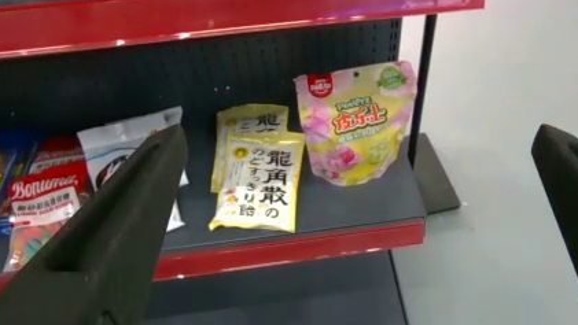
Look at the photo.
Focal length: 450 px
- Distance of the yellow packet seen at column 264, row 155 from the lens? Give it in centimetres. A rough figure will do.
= 77
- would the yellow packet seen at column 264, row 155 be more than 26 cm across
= no
